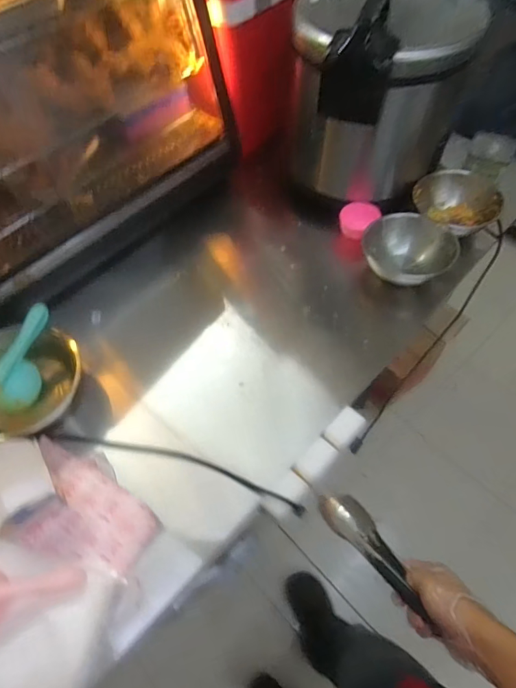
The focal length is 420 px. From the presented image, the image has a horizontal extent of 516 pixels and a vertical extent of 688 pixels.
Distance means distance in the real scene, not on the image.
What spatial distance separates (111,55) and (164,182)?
246 mm

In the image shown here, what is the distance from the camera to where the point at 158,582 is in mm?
625

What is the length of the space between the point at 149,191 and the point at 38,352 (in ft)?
1.444

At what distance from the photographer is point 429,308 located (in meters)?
0.974

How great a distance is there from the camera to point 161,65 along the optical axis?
929 millimetres

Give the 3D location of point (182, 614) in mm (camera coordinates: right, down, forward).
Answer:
(-242, 874, 1278)

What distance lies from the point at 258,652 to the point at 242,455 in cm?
82.0

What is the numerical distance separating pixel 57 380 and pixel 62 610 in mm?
419

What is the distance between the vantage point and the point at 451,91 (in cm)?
86.1

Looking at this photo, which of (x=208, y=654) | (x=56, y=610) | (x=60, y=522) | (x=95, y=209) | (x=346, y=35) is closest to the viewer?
(x=56, y=610)

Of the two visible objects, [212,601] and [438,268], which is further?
[212,601]

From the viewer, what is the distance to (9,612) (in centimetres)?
56.3

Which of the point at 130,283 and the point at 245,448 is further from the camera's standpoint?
the point at 130,283

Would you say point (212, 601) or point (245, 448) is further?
point (212, 601)

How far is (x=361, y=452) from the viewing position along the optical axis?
1573 mm

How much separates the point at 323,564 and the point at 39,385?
3.371 ft

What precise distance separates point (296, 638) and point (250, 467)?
0.764m

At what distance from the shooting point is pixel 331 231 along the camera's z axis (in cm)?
105.7

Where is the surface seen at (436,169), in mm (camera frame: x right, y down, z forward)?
(419, -404, 1035)

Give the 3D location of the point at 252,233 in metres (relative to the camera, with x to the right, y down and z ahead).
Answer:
(-0.019, -0.325, 1.295)

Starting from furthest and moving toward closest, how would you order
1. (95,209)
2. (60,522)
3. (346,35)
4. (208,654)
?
(208,654)
(95,209)
(346,35)
(60,522)

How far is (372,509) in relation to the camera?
1.542 meters

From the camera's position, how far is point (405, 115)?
2.894 feet
